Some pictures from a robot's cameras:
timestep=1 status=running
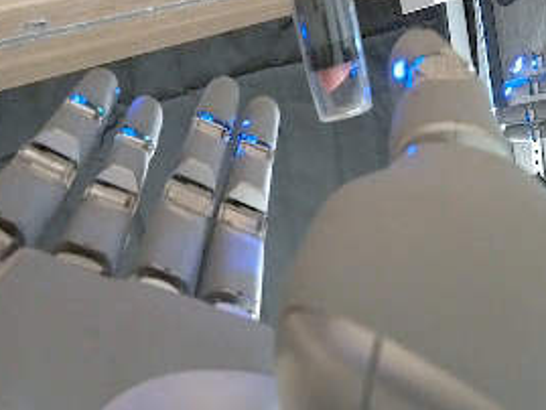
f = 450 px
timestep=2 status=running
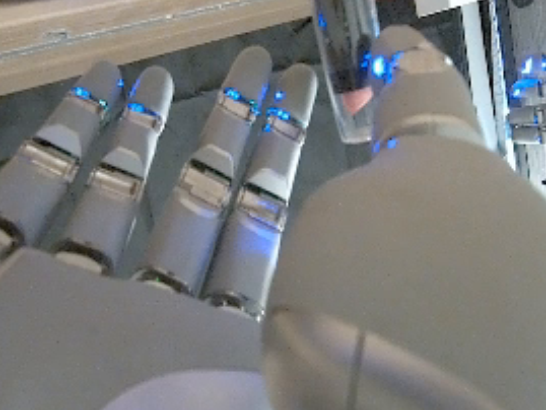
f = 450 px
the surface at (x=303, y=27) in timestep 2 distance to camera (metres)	0.78
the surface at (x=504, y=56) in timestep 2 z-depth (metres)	1.85
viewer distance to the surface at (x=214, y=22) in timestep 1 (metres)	0.48
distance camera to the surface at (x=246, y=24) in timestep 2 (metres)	0.52
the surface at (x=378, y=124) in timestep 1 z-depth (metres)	0.92
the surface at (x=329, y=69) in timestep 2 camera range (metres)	0.15
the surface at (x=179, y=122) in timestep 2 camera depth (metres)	0.68
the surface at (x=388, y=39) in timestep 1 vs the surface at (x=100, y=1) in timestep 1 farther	surface at (x=388, y=39) in timestep 1
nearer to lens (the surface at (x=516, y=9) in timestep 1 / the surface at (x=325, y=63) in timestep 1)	surface at (x=325, y=63) in timestep 1
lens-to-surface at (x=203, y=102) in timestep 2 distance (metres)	0.70
